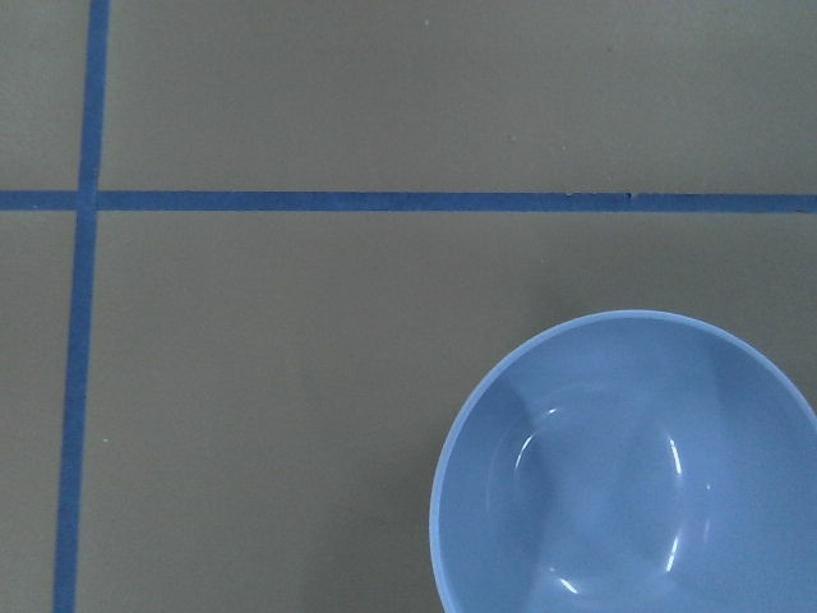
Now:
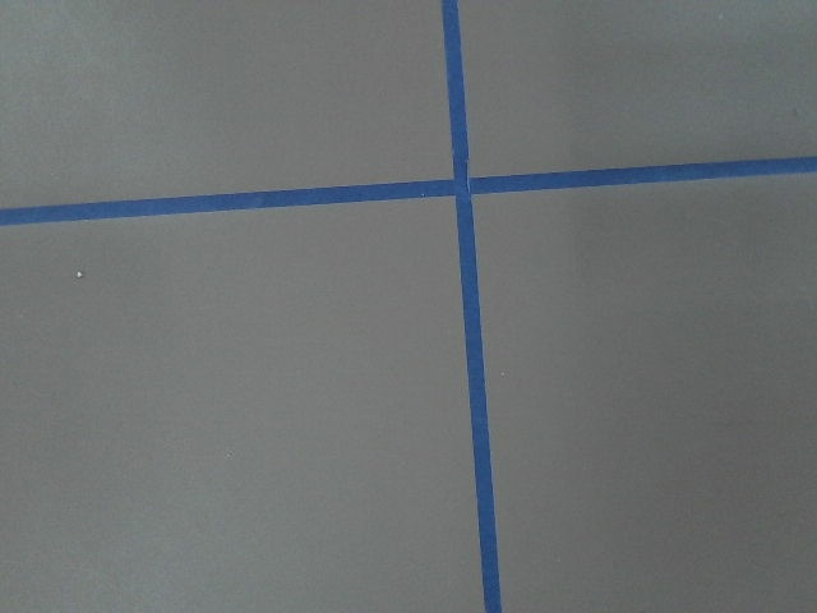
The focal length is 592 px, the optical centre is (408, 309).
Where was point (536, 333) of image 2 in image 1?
[166, 388]
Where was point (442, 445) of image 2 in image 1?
[29, 525]
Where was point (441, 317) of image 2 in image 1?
[45, 359]
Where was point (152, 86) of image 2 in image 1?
out of view
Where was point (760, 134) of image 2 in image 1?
[463, 161]
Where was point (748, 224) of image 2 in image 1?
[442, 268]
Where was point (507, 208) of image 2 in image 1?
[144, 229]
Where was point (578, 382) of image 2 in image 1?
[214, 453]
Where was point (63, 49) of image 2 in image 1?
out of view
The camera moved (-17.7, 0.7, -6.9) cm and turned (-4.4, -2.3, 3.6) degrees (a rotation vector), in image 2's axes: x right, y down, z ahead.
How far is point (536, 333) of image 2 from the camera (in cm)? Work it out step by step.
Match in image 1: (166, 388)
Lens distortion: small
Corrected for the turn = (166, 388) rotated by (4.4, 2.3, -3.6) degrees = (199, 355)
Disparity in x = 199 - 536 = -337 px
Pixels from centre = 199 - 408 = -209 px
Depth = (focal length * move right - pixels from centre * move ahead) / disparity = (592 * (-17.7) - (-209) * (-6.9)) / (-337) = (-10478.4 - 1442.1) / (-337) = -11920.5 / (-337) = 35.4 cm
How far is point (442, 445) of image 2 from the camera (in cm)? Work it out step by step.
Match in image 1: (29, 525)
Lens distortion: small
Corrected for the turn = (29, 525) rotated by (4.4, 2.3, -3.6) degrees = (83, 492)
Disparity in x = 83 - 442 = -359 px
Pixels from centre = 83 - 408 = -325 px
Depth = (focal length * move right - pixels from centre * move ahead) / disparity = (592 * (-17.7) - (-325) * (-6.9)) / (-359) = (-10478.4 - 2242.5) / (-359) = -12720.9 / (-359) = 35.4 cm
